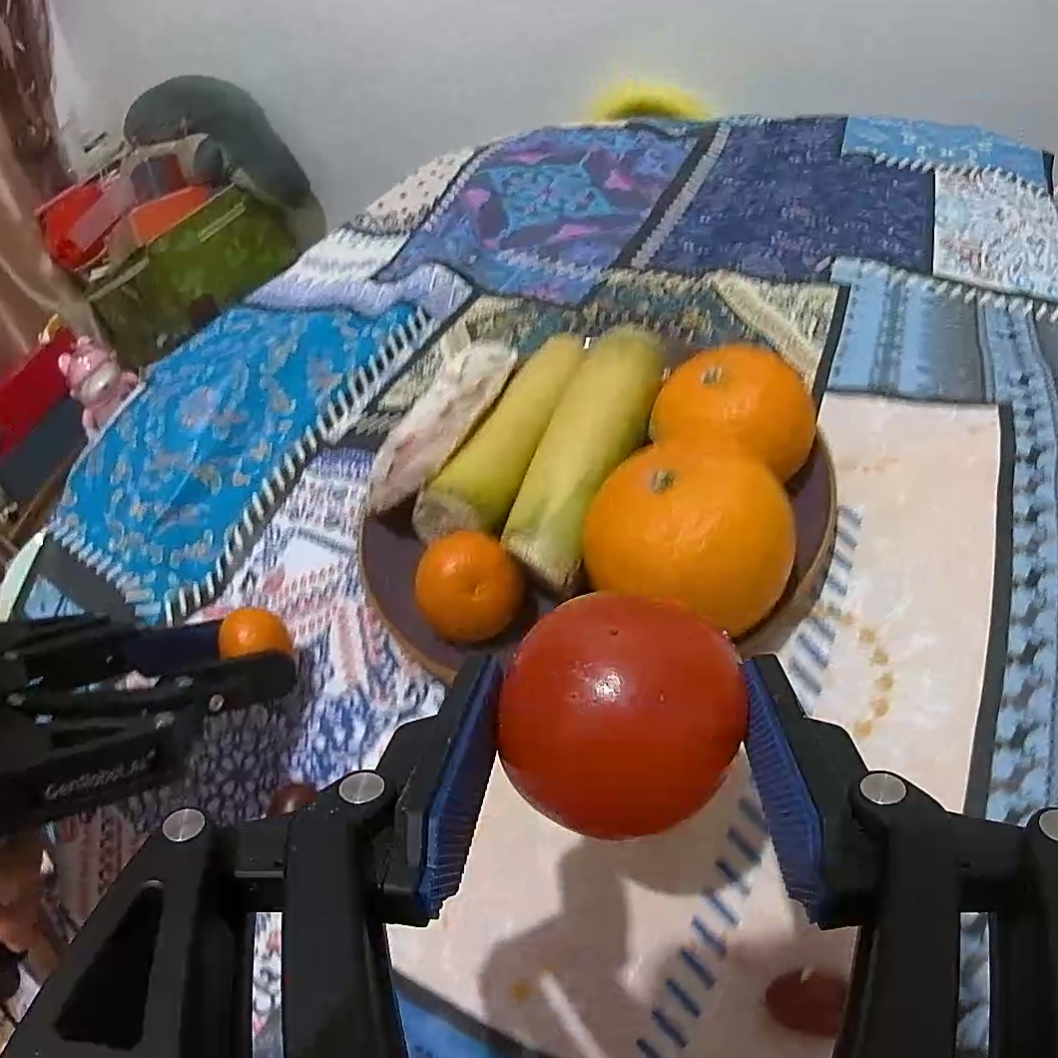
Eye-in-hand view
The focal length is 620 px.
Q1. Quick check: the round red tomato wider than 80 mm? Write 1 for yes and 0 for no.
A1. 0

Q2. What's the camera depth reading for the round red tomato?
A2. It's about 97 mm away.

Q3. From this vantage point, how far off is the dark round fruit plate?
A3. Maybe 243 mm.

